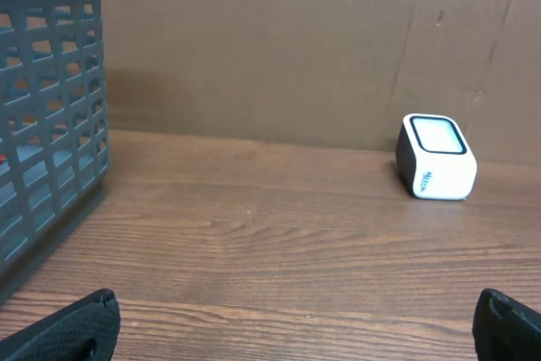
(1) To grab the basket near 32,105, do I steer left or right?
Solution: left
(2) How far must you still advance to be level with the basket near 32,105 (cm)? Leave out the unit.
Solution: 19.4
